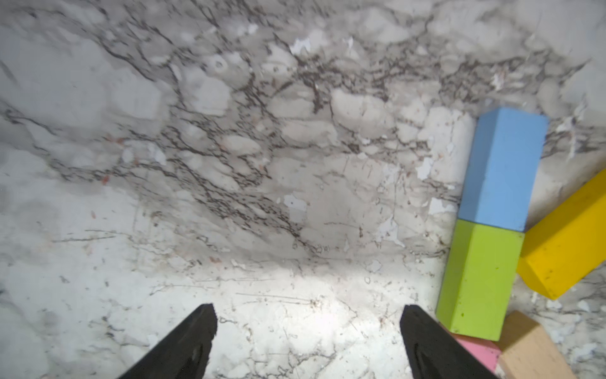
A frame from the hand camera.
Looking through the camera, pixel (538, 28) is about 0.129 metres away.
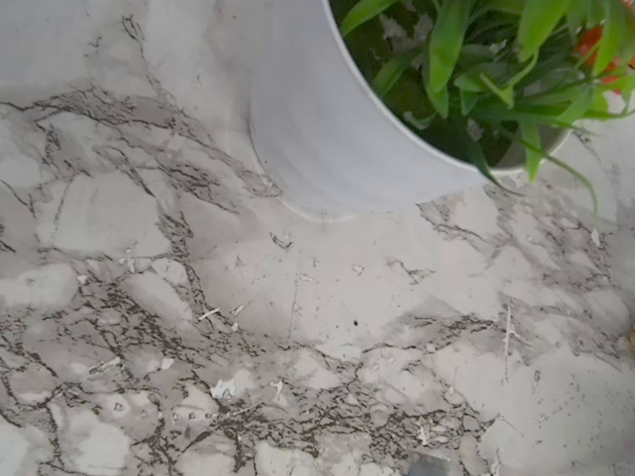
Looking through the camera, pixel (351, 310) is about 0.298 metres away.
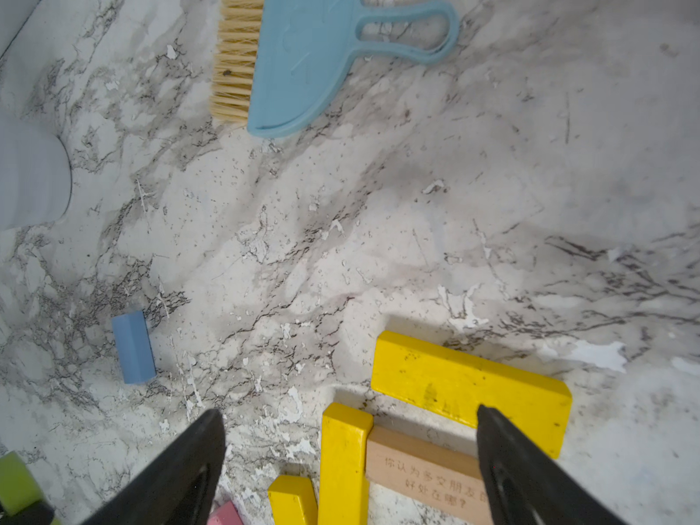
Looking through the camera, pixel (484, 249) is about 0.152 metres away.
